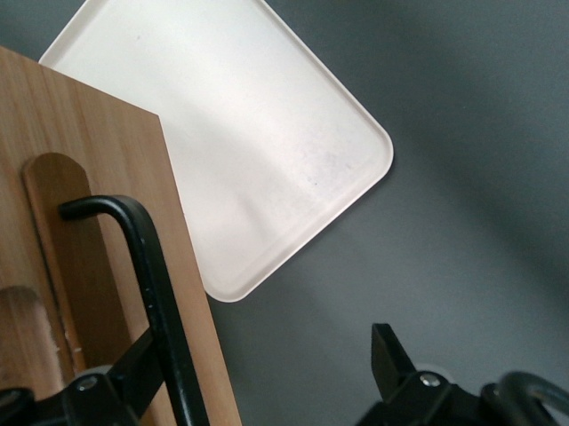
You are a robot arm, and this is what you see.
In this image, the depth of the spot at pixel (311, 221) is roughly 379 mm.
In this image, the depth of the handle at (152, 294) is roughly 121 mm.
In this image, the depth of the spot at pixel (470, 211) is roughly 349 mm.
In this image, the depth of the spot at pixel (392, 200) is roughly 362 mm.
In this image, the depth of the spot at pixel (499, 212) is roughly 344 mm.
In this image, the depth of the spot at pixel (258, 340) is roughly 407 mm.
